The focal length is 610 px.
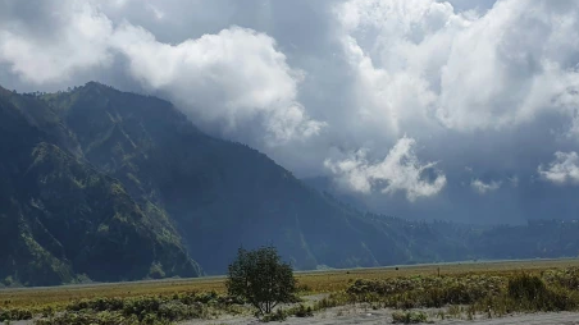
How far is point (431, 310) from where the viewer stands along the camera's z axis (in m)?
32.5

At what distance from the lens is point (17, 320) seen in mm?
46002

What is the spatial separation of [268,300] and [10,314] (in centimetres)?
2102

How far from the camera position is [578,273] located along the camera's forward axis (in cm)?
4901

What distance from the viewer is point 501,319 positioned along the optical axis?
2597 centimetres

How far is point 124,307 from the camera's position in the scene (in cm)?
4028

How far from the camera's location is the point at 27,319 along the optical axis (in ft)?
154

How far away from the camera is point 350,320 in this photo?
1173 inches

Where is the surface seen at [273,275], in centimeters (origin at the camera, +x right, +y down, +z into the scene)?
(-104, 803, 4329)

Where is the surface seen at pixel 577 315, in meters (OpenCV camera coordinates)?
(12.38, 6.62, 25.40)

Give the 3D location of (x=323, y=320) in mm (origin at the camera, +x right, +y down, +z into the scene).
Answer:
(1798, 8152, 31361)

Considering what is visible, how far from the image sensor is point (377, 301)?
38637mm

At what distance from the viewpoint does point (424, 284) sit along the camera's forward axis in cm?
4908

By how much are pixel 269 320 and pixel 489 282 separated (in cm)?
1967

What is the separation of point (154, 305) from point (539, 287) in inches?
923

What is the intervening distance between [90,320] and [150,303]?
11.5m

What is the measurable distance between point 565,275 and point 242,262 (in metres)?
25.5
